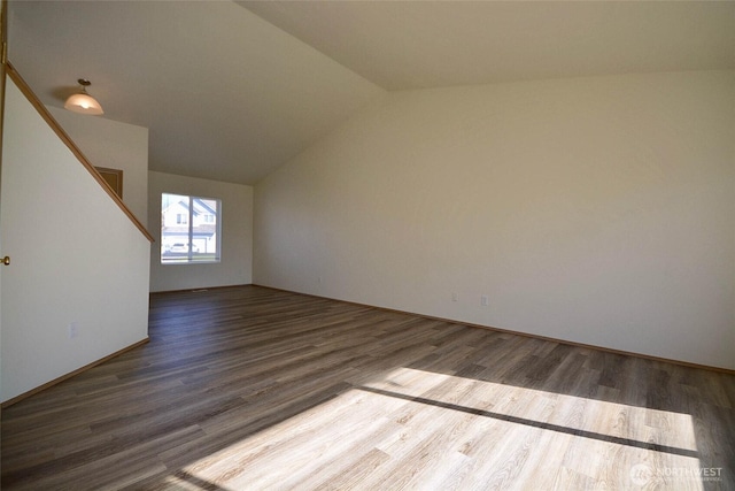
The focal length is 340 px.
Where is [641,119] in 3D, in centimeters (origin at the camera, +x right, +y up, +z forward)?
(291, 134, 359)

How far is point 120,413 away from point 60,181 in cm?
177

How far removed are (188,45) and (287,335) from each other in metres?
3.56

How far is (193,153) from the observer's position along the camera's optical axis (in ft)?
20.4

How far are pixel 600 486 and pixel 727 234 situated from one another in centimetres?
307

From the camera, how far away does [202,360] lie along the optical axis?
3.12 meters

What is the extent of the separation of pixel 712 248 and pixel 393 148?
406 cm

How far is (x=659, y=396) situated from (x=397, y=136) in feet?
14.8

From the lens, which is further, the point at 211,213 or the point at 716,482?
the point at 211,213

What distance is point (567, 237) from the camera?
4008 mm

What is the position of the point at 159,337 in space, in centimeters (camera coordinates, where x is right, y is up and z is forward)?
(-234, -103, 380)

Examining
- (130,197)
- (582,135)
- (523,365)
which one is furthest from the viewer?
(130,197)

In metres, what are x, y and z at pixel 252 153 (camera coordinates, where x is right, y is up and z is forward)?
(-2.29, 1.82, 6.71)

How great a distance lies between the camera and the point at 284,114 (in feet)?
18.5

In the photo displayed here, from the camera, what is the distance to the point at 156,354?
10.6 feet

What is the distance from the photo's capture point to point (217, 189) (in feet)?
25.0

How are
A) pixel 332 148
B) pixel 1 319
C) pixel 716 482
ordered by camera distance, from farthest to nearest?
pixel 332 148, pixel 1 319, pixel 716 482

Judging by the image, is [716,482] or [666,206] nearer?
[716,482]

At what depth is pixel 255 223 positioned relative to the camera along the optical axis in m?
8.23

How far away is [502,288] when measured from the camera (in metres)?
4.47

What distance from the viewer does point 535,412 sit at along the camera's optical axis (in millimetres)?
2328

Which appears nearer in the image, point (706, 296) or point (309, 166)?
point (706, 296)

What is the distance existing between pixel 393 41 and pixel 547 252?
9.99 feet
